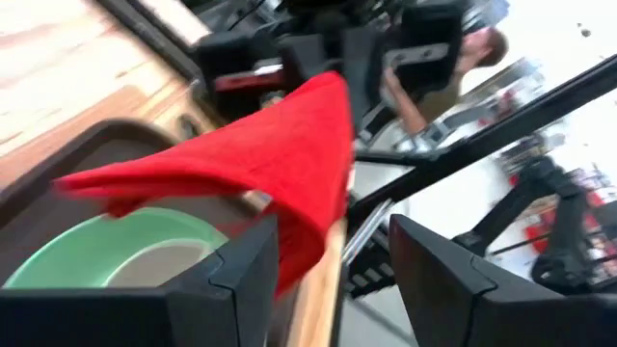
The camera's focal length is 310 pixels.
Someone directly in front of the camera, looking back at it, wants to face the green plate @ x=78, y=261. Should they turn right or left?
=> right
Drag the dark tray @ x=40, y=213 horizontally toward the nearest side edge of the frame. Which of its sides is at the front, right or left?
=> left
Pulling the green plate @ x=78, y=261 to centre it in the picture: is the trailing edge its right or left side?
=> left
